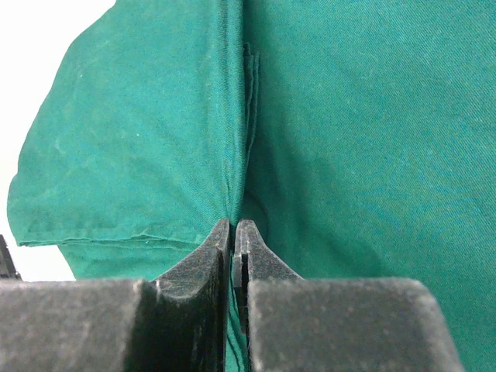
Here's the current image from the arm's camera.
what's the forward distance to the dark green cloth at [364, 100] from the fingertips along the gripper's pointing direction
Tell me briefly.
Roughly 5.8cm.
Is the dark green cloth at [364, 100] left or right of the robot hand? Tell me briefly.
Hmm, right.
